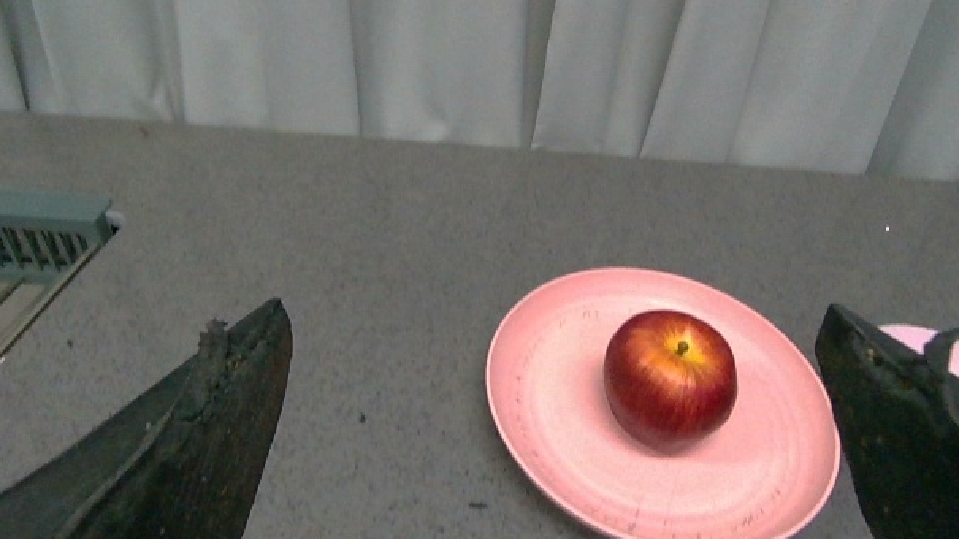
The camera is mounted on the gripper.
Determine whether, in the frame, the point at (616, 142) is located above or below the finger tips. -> Above.
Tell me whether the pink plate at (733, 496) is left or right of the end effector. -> right
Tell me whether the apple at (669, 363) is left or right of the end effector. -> right
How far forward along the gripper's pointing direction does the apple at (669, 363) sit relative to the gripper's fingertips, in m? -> 0.194
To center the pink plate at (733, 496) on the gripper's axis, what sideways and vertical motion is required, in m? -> 0.135 right and 0.270 down
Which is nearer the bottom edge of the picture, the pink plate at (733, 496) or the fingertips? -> The pink plate at (733, 496).
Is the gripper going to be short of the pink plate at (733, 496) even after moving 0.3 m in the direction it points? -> No.
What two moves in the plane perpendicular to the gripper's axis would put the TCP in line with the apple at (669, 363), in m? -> 0.095 right and 0.197 down
